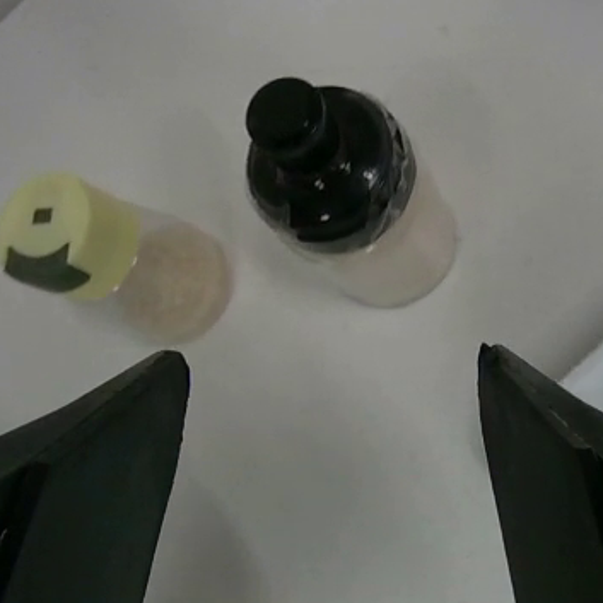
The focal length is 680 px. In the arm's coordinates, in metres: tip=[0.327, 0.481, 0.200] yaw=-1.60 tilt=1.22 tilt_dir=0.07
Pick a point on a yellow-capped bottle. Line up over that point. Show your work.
Yellow-capped bottle: pixel (125, 260)
Where the gripper would land: (448, 433)
Error right in the image: about -0.118 m
Error up in the image: about 0.068 m
Image right, in the arm's axes = (cos(yaw), sin(yaw)) = (cos(-1.60), sin(-1.60)) = (-0.029, -1.000)
Image up, in the arm's axes = (-sin(yaw), cos(yaw)) = (1.000, -0.029)
Move = error right * image right + error up * image up = -0.118 * (-0.029, -1.000) + 0.068 * (1.000, -0.029) = (0.071, 0.116) m
Target = tip + move = (0.327, 0.481) + (0.071, 0.116) = (0.398, 0.597) m
Distance to move = sqrt(0.071^2 + 0.116^2) = 0.136 m
Lined up before moving (within 0.02 m)? 0.136 >= 0.02, so no
